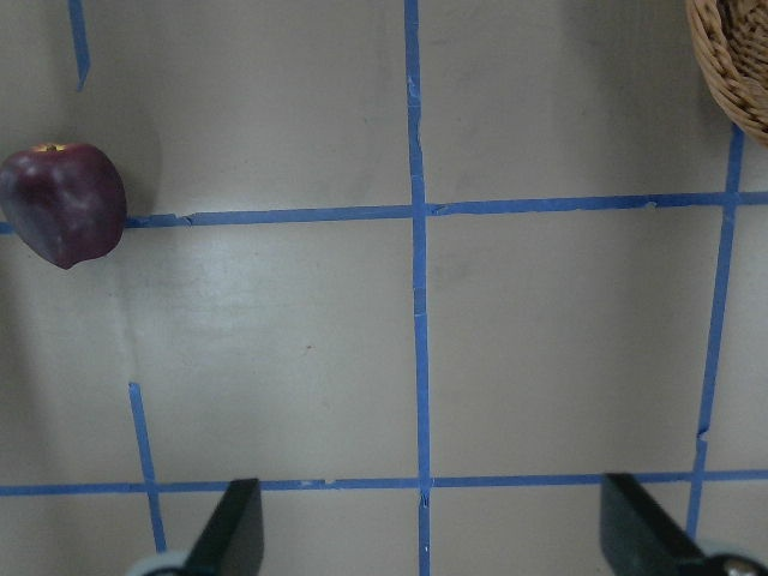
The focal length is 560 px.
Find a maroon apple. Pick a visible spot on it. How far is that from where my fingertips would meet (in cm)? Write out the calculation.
Where the fingertips would meet: at (427, 489), depth ≈ 16.0 cm
Maroon apple: at (63, 192), depth ≈ 36.5 cm
Forward = object depth - fingertip depth = 36.5 - 16.0 = 20.5 cm
Right of the fingertips ≈ -22.4 cm
Down from the fingertips ≈ -12.0 cm
Total distance = sqrt(forward^2 + right^2 + down^2) = sqrt(20.5^2 + (-22.4)^2 + (-12.0)^2) = 32.6 cm
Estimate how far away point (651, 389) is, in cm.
46.2
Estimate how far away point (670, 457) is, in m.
0.478
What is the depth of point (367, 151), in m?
0.418
